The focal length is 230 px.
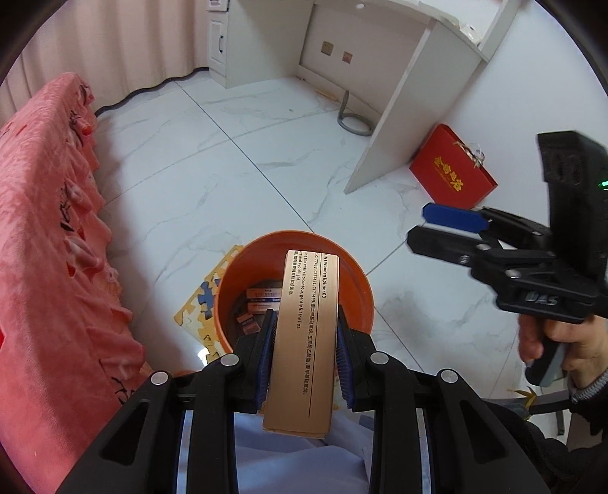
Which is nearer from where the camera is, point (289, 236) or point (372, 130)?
point (289, 236)

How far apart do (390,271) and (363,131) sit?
80.0 centimetres

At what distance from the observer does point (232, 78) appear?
105.1 centimetres

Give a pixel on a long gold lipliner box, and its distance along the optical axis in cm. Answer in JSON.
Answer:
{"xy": [304, 334], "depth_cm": 9.7}

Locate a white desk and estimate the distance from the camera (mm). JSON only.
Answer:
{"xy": [410, 99], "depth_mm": 513}

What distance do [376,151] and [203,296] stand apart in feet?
2.354

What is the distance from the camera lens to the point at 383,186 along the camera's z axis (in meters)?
0.939

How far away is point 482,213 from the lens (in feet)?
0.494

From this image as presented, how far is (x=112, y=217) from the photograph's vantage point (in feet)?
2.145

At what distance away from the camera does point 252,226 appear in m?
0.748

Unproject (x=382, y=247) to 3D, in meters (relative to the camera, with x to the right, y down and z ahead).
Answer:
(0.291, -0.049, 0.810)

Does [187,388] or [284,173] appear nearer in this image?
[187,388]

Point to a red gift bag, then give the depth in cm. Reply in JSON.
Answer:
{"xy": [452, 171], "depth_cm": 80.7}

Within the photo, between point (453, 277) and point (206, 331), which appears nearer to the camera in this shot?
point (206, 331)

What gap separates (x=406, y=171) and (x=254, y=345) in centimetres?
118.3

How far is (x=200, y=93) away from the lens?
3.403 ft

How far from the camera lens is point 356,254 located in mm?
779

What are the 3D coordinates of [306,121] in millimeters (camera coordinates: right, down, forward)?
(24, -718, 1042)

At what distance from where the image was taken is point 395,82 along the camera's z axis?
87.1 centimetres

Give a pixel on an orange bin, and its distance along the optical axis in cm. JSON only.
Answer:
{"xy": [353, 283], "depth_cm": 37.3}
